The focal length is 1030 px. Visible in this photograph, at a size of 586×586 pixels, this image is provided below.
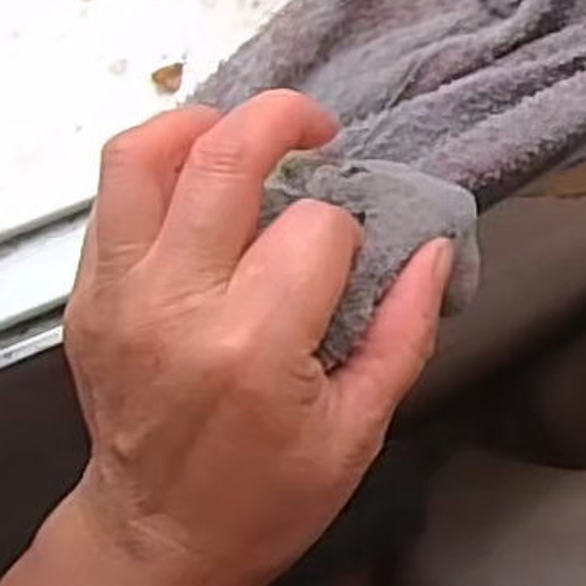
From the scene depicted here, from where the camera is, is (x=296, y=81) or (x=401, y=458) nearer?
(x=296, y=81)

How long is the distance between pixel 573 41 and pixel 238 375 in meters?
0.206

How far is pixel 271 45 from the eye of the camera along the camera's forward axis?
1.215 ft

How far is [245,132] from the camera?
25.7cm

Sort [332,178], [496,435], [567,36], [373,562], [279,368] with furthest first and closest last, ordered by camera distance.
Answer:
[496,435], [373,562], [567,36], [332,178], [279,368]

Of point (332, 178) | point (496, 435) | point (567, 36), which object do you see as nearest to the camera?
point (332, 178)

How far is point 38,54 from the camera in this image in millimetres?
395

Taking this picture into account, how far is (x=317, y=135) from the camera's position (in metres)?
0.276

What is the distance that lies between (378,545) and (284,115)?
2.324ft

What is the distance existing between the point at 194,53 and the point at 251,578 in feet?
0.688

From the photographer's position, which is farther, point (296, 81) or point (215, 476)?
point (296, 81)

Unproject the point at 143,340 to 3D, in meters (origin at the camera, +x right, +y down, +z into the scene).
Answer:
(-0.035, 0.011, 0.248)

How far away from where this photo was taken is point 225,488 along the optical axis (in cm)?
25.1

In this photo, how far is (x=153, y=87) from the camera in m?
0.391

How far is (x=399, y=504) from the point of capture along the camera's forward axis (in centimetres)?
91.9

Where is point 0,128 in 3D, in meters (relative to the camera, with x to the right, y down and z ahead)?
(-0.110, -0.062, 0.390)

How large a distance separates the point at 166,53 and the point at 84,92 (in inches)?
1.37

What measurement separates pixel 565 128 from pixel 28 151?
19.6 cm

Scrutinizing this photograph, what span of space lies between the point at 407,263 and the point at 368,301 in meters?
0.019

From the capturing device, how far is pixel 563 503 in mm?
810

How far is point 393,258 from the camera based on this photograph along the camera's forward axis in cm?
27.4

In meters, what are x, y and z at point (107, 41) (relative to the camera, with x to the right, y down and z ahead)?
(-0.072, -0.097, 0.396)

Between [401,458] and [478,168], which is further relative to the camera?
[401,458]
